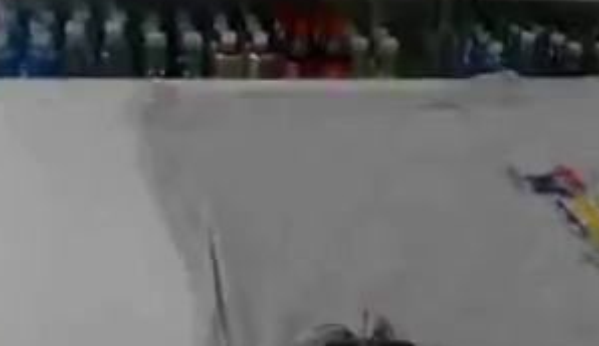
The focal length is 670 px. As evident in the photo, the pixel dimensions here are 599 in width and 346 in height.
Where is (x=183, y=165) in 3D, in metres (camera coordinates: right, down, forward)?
(-0.081, -0.005, 0.477)

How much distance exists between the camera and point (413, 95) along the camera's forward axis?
2.062ft

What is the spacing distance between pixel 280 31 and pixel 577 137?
0.926 metres

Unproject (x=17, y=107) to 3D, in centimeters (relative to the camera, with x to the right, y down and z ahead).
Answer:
(-22.2, -5.1, 53.2)

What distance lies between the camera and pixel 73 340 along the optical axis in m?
0.321

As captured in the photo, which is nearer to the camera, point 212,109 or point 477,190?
point 477,190

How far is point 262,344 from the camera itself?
0.328 meters

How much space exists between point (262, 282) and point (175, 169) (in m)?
0.135

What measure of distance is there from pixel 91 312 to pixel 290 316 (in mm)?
101

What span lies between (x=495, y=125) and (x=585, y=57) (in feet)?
3.764

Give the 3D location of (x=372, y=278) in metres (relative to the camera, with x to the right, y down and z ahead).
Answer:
(0.043, 0.061, 0.381)

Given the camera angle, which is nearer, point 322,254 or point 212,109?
point 322,254

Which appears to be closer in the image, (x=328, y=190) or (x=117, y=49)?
(x=328, y=190)

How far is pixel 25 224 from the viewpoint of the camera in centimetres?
40.0

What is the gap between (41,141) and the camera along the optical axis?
49.0cm

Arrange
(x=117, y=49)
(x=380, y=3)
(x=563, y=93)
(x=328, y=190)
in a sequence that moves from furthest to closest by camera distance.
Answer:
(x=380, y=3), (x=117, y=49), (x=563, y=93), (x=328, y=190)

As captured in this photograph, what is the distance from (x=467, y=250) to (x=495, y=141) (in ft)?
0.564

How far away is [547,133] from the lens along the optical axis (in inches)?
23.01

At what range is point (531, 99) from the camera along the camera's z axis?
0.655m

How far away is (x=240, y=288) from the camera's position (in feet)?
1.194

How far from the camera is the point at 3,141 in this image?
0.486 meters

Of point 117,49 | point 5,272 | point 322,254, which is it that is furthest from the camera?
point 117,49

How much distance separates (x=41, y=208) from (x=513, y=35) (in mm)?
1380
